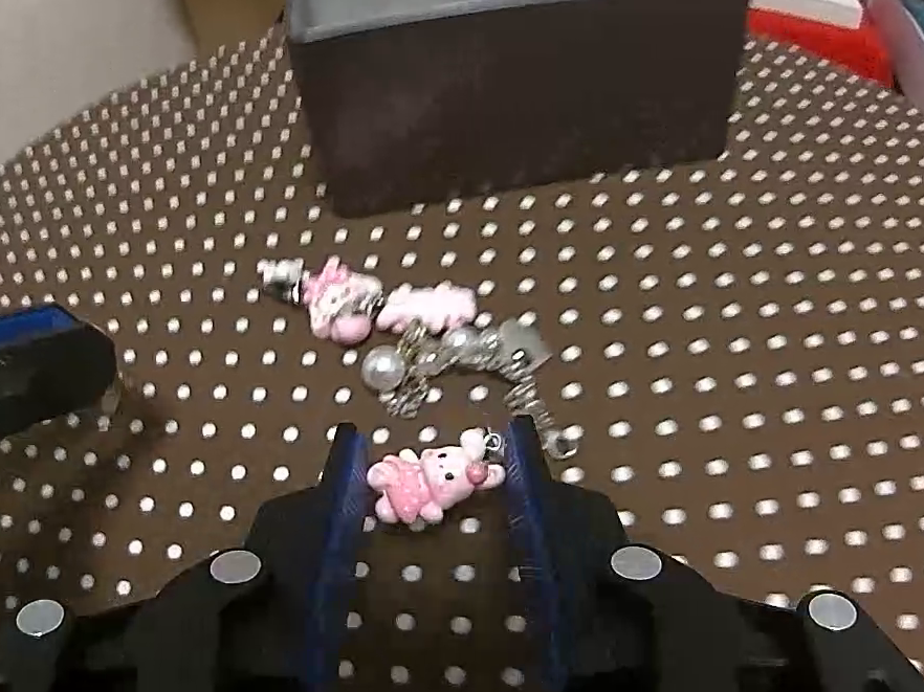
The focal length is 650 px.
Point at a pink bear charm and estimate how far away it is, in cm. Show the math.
Position in the image: (426, 484)
Endpoints: (427, 449), (446, 510)
Apparent size = √((446 - 427)² + (510 - 449)²) = 64 px
Actual size ≈ 1.5 cm
Depth = focal length × actual size / apparent size = 650 × 1.5 / 64 = 15.2 cm
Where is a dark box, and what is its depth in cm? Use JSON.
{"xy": [502, 49], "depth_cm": 17.3}
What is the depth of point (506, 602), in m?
0.129
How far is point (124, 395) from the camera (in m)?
0.176
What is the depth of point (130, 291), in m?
0.203
